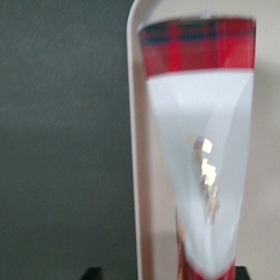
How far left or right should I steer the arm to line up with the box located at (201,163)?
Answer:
17 mm to the right
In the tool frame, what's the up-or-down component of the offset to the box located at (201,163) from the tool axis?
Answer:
64 mm up
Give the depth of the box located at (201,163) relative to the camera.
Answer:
113 mm
